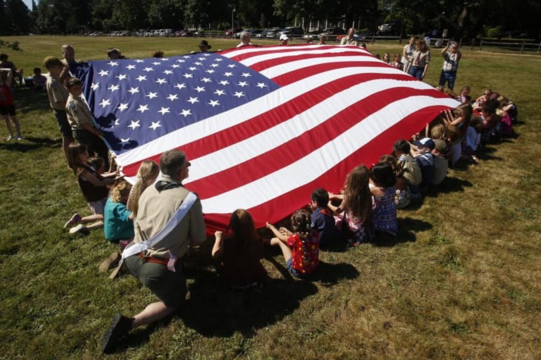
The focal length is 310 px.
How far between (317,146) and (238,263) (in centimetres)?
245

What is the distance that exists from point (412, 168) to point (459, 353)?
2.49m

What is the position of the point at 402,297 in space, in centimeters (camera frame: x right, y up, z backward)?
(134, -119, -319)

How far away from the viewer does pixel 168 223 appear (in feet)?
7.92

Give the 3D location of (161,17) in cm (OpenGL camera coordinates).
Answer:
(-2422, 3625, -6725)

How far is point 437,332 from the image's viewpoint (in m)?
2.84

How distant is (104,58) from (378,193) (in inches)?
923

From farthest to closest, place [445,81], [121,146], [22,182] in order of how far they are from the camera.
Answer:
[445,81] > [22,182] > [121,146]

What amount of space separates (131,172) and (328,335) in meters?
3.06

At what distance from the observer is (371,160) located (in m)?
4.93

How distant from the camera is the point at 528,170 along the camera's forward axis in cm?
590

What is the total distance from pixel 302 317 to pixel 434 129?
4.21 metres

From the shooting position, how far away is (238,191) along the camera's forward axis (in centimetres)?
390

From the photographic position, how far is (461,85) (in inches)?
455

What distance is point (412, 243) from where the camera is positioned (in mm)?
3970

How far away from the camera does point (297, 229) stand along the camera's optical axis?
3193 mm

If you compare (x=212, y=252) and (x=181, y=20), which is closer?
(x=212, y=252)

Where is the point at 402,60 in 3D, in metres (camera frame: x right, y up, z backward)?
(4.11, 3.75, -9.76)

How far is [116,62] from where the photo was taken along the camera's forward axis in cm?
587

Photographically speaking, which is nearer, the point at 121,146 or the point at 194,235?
the point at 194,235

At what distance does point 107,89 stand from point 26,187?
2155mm

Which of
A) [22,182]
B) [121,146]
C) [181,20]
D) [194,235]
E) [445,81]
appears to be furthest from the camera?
[181,20]

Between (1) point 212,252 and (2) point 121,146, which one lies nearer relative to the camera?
(1) point 212,252
